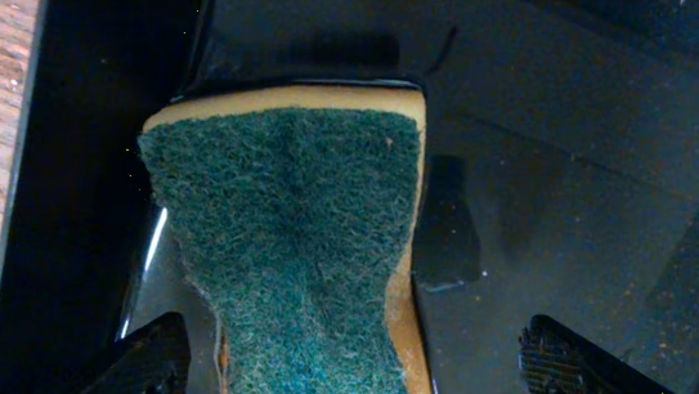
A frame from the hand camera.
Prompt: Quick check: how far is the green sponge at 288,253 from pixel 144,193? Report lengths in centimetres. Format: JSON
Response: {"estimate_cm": 4.3}

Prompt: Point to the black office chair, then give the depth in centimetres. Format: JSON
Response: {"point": null, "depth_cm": null}

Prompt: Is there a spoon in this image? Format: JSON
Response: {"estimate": false}

